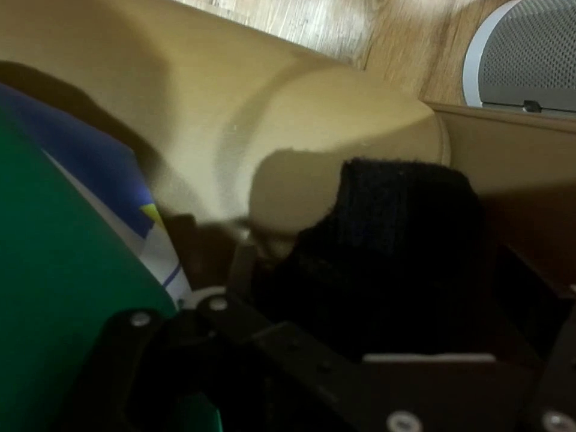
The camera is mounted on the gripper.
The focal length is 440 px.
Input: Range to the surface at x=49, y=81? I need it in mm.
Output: Around 183 millimeters.
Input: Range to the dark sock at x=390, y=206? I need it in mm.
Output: Around 155 millimeters.
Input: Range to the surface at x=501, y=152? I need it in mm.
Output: Around 208 millimeters.
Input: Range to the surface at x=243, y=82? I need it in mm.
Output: Around 210 millimeters.
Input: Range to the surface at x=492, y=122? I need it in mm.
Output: Around 222 millimeters.
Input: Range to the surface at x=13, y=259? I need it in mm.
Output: Around 104 millimeters.
